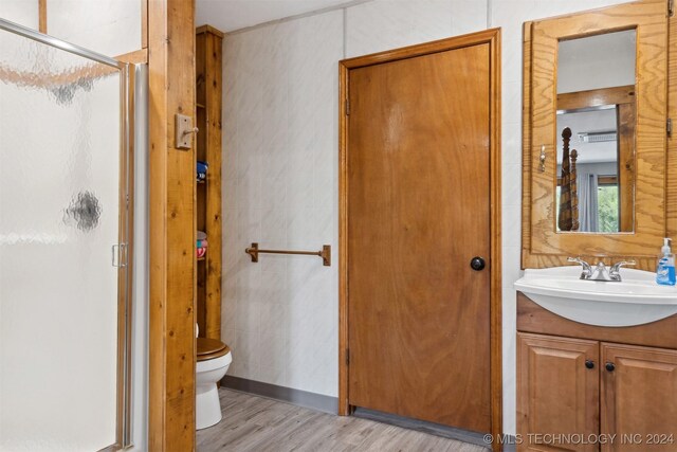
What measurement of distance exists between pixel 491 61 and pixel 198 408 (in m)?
2.30

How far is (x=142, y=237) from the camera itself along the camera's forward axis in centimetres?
169

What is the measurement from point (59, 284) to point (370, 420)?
5.66 feet

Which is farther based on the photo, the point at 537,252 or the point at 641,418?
the point at 537,252

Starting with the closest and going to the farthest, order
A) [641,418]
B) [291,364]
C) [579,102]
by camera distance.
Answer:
[641,418]
[579,102]
[291,364]

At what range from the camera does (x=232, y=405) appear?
2703mm

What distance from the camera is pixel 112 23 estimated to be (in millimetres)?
1812

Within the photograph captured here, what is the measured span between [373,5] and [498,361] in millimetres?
1984

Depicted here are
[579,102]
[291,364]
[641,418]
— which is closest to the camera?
[641,418]

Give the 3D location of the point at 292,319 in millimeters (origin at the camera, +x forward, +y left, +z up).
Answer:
(2756, 282, -570)

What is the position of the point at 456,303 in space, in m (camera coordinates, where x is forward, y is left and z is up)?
(2.27, -0.60, -0.39)

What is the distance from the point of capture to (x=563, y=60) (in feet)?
6.77

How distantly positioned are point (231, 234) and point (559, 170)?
2.00m

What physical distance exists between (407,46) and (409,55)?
0.05 meters

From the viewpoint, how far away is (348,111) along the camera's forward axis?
2576 millimetres

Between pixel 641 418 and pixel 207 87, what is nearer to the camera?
pixel 641 418

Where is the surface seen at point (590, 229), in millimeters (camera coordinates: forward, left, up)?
(2008, -1126, -14)

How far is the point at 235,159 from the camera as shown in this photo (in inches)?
118

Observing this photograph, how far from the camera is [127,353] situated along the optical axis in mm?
1681

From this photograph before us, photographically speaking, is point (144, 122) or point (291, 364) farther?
point (291, 364)

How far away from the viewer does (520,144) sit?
2.13 metres

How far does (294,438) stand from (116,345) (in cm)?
107

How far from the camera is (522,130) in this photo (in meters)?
2.12
